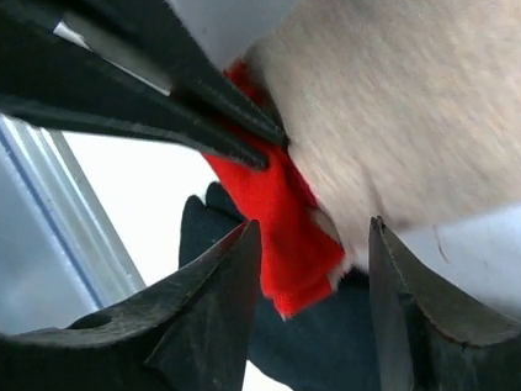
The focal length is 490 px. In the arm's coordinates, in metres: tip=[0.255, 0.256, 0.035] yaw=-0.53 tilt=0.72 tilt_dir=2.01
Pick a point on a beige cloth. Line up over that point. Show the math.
Beige cloth: at (508, 45)
Where the gripper would land: (347, 206)
Error right in the image ≈ 0.044 m
Error up in the image ≈ 0.059 m
Image right, in the arm's axes = (cos(yaw), sin(yaw)) = (cos(-0.53), sin(-0.53)) = (0.863, -0.506)
Image up, in the arm's axes = (-sin(yaw), cos(yaw)) = (0.506, 0.863)
Move = error right * image right + error up * image up = 0.044 * (0.863, -0.506) + 0.059 * (0.506, 0.863) = (0.068, 0.029) m
New position = tip + move = (0.255, 0.256) + (0.068, 0.029) = (0.323, 0.285) m
Length of the move = sqrt(0.068^2 + 0.029^2) = 0.074 m
Lined up before the move (within 0.02 m)? 0.074 >= 0.02, so no
